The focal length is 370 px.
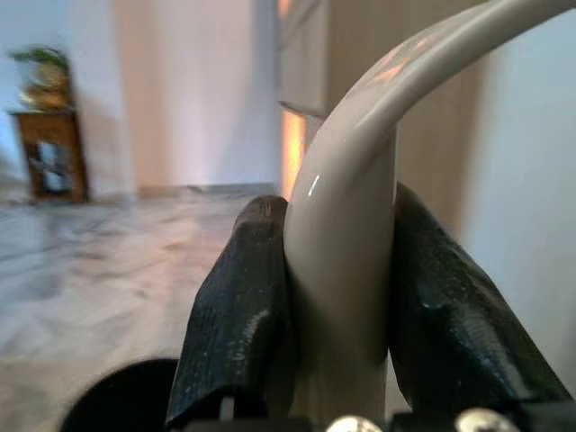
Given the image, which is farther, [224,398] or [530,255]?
[530,255]

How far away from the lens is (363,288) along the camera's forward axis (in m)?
0.07

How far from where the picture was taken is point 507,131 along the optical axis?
35.80 inches

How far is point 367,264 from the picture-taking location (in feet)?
0.21

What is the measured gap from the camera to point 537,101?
0.83m

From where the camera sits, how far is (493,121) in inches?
37.42

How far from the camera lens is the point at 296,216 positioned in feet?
0.21

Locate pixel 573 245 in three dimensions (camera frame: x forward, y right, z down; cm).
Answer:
(80.1, 63.1, 8.0)

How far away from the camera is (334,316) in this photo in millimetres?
66

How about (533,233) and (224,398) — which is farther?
(533,233)

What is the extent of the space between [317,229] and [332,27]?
37.69 inches

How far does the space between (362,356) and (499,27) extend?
0.290 feet

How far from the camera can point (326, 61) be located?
942mm

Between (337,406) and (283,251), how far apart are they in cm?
3.5

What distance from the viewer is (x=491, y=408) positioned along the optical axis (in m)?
0.07

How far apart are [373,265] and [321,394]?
1.16 inches

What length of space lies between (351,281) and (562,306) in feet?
3.29

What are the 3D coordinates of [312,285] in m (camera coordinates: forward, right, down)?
(0.065, 0.005, 0.014)

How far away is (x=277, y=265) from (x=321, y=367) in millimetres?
23

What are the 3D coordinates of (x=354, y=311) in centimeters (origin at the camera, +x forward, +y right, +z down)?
(6.6, 1.2, 1.9)

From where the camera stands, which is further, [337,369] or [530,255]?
[530,255]
